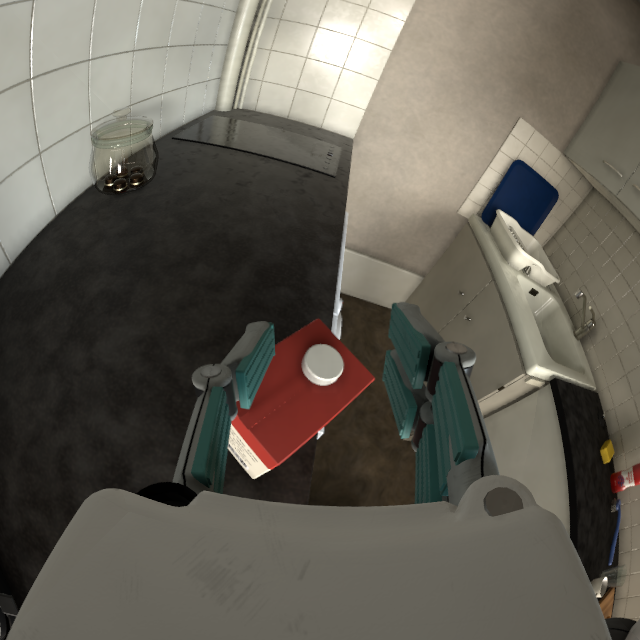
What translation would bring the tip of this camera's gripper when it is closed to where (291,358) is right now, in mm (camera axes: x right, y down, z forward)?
(-23, 8, 51)

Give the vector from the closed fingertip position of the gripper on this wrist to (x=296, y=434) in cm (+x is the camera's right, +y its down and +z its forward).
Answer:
(-1.8, 4.9, 2.3)

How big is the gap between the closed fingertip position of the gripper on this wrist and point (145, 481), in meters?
0.264

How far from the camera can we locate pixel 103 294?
32.8 cm

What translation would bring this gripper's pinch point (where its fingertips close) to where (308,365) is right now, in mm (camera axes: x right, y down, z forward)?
(-12, 11, 42)

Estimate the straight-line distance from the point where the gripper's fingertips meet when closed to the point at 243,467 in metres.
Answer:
0.218

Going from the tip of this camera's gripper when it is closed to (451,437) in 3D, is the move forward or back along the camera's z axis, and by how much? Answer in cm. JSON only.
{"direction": "back", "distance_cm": 7.3}

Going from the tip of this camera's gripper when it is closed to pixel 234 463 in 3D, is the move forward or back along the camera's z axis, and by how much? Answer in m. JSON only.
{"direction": "forward", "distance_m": 0.143}

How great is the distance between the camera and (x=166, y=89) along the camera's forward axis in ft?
1.734

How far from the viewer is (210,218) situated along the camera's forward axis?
48.2cm

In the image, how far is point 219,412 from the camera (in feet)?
0.260

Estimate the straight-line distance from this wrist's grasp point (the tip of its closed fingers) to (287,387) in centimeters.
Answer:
5.1

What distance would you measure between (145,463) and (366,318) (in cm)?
156.2

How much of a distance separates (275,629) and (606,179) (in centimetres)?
139.4

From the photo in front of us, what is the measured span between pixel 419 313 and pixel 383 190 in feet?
4.237

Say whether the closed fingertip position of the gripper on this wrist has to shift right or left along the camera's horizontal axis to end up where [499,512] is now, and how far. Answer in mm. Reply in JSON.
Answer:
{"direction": "right", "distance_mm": 24}

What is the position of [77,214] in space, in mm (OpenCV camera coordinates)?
(-484, -210, 390)

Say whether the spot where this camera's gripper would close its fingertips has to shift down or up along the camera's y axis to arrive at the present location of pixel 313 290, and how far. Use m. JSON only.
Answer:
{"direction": "up", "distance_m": 0.064}

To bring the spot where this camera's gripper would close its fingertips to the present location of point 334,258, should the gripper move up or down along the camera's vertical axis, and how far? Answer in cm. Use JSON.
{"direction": "up", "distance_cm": 13.1}

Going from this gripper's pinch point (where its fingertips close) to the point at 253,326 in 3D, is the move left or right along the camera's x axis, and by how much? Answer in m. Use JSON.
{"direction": "left", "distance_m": 0.037}
